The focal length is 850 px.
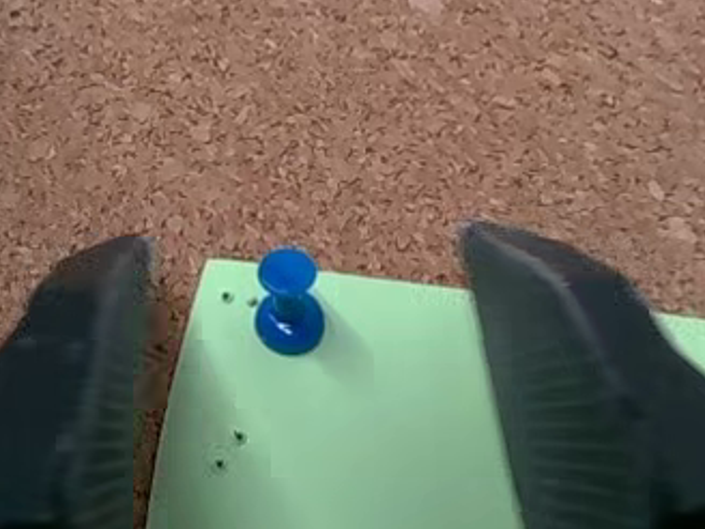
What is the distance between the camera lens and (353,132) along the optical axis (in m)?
0.127

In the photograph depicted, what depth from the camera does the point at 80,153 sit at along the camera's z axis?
12.0cm

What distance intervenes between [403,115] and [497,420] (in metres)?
0.048

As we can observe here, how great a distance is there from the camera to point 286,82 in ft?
0.429

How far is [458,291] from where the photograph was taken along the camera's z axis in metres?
0.114

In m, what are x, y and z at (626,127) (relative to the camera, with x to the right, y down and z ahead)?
(0.041, -0.021, 0.132)

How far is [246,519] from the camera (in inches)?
3.78

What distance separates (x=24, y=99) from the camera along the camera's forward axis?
0.406 ft

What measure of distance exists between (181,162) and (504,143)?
0.048 meters

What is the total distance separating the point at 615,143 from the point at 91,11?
0.282 ft

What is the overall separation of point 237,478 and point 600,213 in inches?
2.45

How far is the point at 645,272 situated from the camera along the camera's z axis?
11.9 cm

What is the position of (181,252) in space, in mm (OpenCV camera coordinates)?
(-23, -2, 113)

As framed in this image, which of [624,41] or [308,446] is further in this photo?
[624,41]

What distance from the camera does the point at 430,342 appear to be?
0.110 metres

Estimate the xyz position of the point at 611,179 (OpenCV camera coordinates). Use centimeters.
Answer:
(3.7, -1.2, 12.7)

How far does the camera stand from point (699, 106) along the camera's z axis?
0.136 meters

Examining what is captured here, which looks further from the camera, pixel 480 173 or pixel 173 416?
pixel 480 173

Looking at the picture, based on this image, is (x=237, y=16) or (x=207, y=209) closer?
(x=207, y=209)

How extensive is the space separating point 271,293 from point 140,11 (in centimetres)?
6.5
